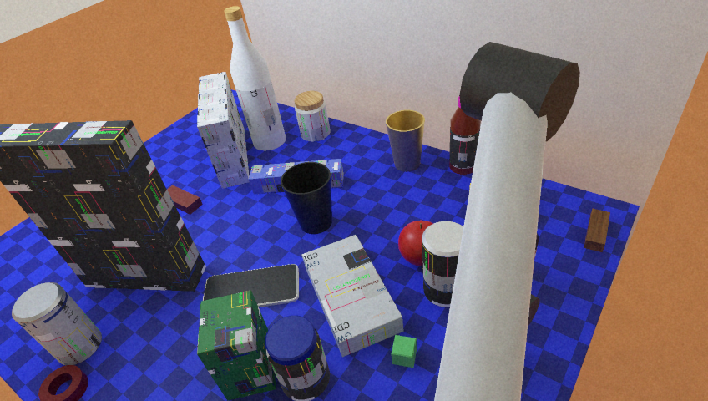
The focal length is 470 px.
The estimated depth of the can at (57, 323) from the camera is 640mm.
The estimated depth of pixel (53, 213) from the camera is 683mm.
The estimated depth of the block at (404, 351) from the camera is 621mm.
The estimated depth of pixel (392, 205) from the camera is 874mm.
